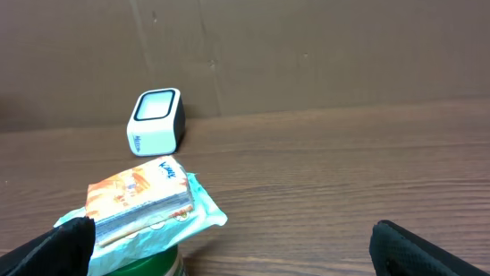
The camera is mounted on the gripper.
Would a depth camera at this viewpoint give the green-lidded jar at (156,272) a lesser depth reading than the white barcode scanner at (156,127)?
yes

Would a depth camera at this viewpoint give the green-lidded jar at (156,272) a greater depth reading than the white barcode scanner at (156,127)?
no

